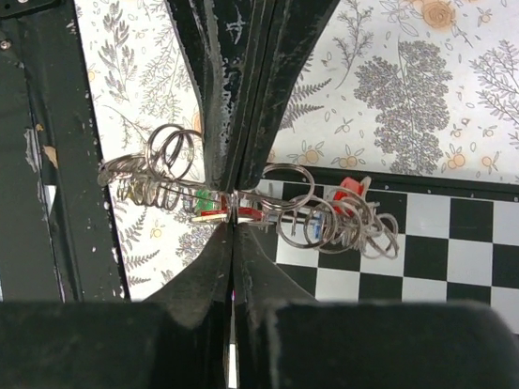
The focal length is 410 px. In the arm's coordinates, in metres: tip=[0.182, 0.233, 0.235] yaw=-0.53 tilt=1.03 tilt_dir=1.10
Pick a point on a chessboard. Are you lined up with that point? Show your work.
Chessboard: at (498, 241)
Where the gripper would land if lowered straight down: (260, 238)
Gap right in the picture: about 0.199 m
Gap up in the picture: about -0.004 m
Picture right, in the arm's axes = (cos(yaw), sin(yaw)) = (cos(-0.53), sin(-0.53)) = (0.863, -0.506)
Picture up, in the arm's axes = (-sin(yaw), cos(yaw)) = (0.506, 0.863)
Move = gap right * picture right + gap up * picture up = 0.199 * (0.863, -0.506) + (-0.004) * (0.506, 0.863) = (0.170, -0.104) m
New position = tip + move = (0.182, 0.233) + (0.170, -0.104) = (0.352, 0.129) m
Distance to move = sqrt(0.170^2 + (-0.104)^2) = 0.199 m
Lined up (within 0.02 m)? 0.199 >= 0.02, so no
